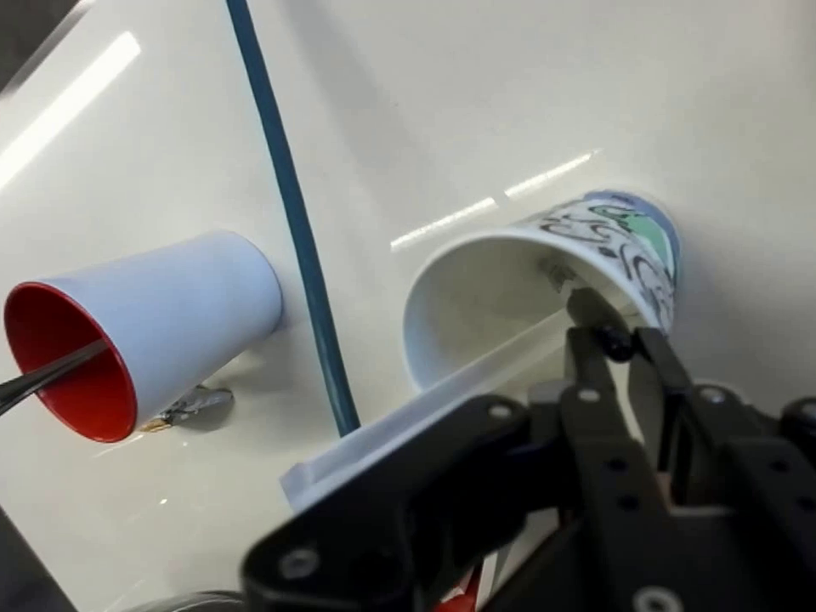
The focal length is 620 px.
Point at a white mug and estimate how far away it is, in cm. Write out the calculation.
Location: (196, 288)
Edge pixels: (129, 256), (168, 408)
Span in the image = √((168 − 129)² + (408 − 256)²) = 157 px
True span ≈ 8.1 cm
Depth = focal length × true span ÷ span in the image = 620 × 8.1 ÷ 157 = 32.0 cm
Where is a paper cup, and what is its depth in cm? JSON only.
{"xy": [634, 246], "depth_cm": 19.4}
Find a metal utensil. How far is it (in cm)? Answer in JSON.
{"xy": [22, 386], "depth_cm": 32.5}
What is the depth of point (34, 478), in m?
0.650
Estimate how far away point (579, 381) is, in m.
0.138
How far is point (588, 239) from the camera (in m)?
0.179
